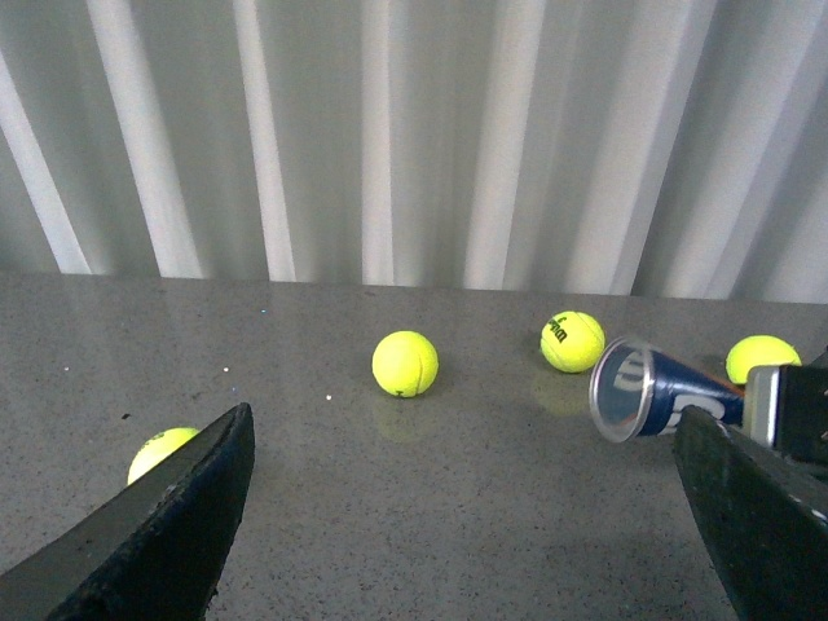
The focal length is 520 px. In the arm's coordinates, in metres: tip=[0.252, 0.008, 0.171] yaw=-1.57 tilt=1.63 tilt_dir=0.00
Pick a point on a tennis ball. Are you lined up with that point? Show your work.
Tennis ball: at (406, 362)
Spot straight below the gripper: below the image
Error right in the image ≈ -0.007 m
Error up in the image ≈ 0.354 m
Image right, in the arm's axes = (cos(yaw), sin(yaw)) = (cos(-1.57), sin(-1.57)) = (0.001, -1.000)
Image up, in the arm's axes = (-sin(yaw), cos(yaw)) = (1.000, 0.001)
Move = error right · image right + error up · image up = -0.007 · (0.001, -1.000) + 0.354 · (1.000, 0.001) = (0.354, 0.007) m
New position = tip + move = (0.252, 0.008) + (0.354, 0.007) = (0.606, 0.015) m
Distance to move = √(0.354² + 0.007²) = 0.354 m
Lined up (within 0.02 m)? 0.354 ≥ 0.02, so no
